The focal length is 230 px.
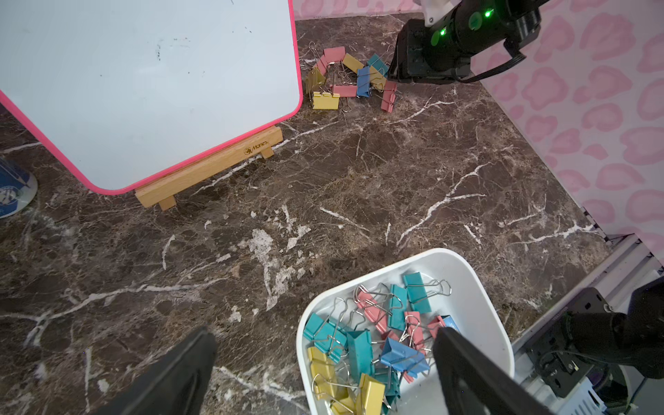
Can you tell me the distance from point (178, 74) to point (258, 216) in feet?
0.59

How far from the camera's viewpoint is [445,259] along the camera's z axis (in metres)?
0.31

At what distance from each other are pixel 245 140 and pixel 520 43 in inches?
12.43

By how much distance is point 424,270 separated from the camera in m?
0.34

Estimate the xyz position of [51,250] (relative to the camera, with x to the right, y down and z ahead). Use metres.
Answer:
(-0.319, 0.048, 0.271)

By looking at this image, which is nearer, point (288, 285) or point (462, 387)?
point (462, 387)

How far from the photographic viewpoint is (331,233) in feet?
1.15

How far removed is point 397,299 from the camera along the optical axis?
0.31 metres

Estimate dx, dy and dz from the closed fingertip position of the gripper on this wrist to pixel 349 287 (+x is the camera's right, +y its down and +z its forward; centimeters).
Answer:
(2.9, 3.8, 17.4)

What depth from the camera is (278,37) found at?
0.928 feet

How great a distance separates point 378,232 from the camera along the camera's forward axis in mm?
368

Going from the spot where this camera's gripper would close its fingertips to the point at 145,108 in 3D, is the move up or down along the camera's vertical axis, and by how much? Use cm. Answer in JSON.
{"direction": "up", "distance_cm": 14.4}

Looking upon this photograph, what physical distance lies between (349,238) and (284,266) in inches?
4.07

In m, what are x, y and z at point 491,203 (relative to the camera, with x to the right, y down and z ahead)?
(0.319, -0.005, 0.441)

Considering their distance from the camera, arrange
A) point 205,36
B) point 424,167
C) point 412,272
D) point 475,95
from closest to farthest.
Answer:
point 205,36 < point 412,272 < point 424,167 < point 475,95

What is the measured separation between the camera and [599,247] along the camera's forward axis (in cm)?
46.1

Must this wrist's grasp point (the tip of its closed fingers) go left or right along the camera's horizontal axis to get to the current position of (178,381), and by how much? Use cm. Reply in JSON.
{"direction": "left", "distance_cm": 4.4}

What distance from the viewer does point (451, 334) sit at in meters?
0.09

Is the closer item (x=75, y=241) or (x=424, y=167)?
(x=75, y=241)

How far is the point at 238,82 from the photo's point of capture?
280mm

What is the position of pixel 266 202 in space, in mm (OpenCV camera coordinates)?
(-86, -5, 347)

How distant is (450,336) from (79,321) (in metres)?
0.36

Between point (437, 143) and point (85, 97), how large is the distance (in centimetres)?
51.6

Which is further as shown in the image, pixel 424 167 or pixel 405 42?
pixel 424 167

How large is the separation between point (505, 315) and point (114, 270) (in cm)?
54.6

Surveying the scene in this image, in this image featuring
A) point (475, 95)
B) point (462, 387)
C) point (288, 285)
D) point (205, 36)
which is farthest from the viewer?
point (475, 95)

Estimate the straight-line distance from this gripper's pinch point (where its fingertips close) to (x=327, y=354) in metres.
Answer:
0.20
